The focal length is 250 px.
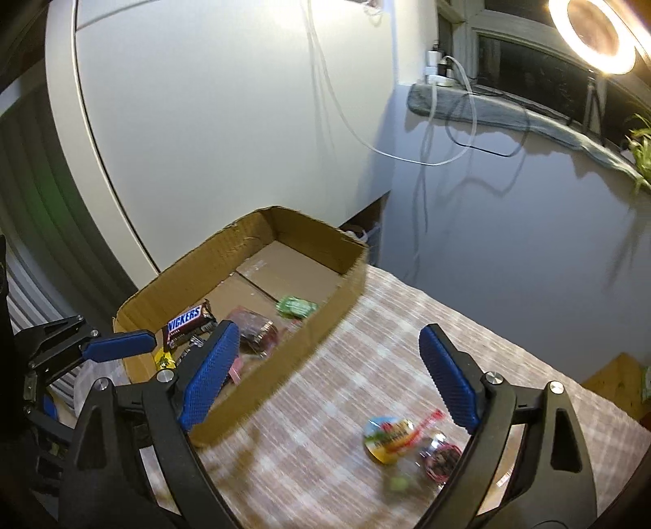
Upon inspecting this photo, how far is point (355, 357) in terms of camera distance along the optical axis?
230mm

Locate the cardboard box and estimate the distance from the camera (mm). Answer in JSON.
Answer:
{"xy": [261, 374], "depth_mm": 173}

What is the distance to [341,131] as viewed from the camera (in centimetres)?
46.0

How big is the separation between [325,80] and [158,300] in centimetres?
43.3

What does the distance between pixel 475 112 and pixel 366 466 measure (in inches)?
24.65

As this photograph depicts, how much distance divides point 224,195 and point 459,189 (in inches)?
21.30

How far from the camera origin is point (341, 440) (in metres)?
0.171

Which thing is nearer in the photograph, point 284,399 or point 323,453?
point 323,453

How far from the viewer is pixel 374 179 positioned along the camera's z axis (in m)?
0.628

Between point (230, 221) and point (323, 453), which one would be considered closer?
point (323, 453)

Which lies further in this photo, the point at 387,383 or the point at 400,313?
the point at 400,313

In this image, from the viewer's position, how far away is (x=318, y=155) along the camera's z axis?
0.448 m

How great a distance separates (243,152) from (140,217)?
0.175 m

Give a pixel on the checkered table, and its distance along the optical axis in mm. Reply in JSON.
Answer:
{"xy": [326, 427], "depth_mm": 180}

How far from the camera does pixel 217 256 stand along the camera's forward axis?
0.299 m

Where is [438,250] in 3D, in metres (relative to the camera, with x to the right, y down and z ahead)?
(0.335, -0.019, 0.709)

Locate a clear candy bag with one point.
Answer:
[411, 444]

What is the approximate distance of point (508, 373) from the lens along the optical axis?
0.188m

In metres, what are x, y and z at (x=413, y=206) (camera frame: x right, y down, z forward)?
(0.252, -0.148, 0.693)

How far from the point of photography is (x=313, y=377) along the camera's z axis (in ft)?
0.716
